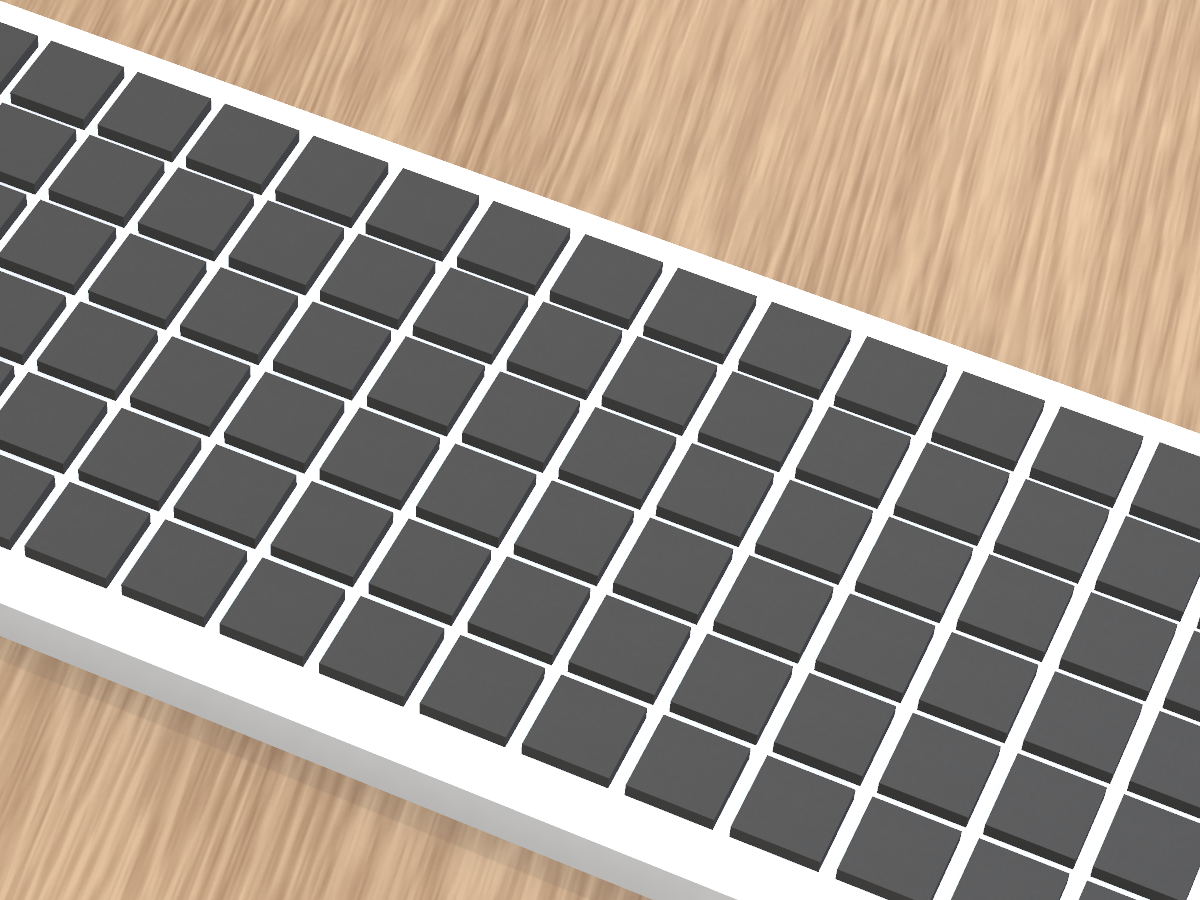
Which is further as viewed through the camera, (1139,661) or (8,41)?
(8,41)

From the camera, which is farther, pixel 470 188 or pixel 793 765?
pixel 470 188

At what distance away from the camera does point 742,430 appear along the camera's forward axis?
66.5 cm

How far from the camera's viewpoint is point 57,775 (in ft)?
2.068

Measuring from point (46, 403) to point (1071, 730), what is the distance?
0.625ft

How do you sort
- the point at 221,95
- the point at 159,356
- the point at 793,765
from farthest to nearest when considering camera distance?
the point at 221,95
the point at 159,356
the point at 793,765

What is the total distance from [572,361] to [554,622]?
0.060 meters

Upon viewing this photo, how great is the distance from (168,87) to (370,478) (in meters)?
0.104

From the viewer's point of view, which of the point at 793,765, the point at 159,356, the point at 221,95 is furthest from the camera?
the point at 221,95

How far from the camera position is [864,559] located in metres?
0.652

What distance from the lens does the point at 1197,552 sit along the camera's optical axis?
653mm

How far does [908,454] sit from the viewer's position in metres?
0.667

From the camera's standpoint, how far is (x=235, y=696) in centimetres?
62.8

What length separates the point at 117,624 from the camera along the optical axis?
0.634 meters

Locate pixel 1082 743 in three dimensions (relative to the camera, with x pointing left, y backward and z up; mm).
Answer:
(-82, -625, -50)

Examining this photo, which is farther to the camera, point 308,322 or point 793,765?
point 308,322

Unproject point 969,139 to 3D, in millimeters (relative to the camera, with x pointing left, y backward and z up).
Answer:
(-74, -739, 62)

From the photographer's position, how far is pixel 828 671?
2.080ft

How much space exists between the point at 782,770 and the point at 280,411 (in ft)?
0.379

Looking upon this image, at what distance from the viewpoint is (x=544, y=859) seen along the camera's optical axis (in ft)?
2.050

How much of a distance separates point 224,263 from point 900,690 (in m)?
0.154

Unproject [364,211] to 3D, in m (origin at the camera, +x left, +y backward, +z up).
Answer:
(0.045, -0.698, 0.045)

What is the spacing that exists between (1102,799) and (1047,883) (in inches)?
0.82
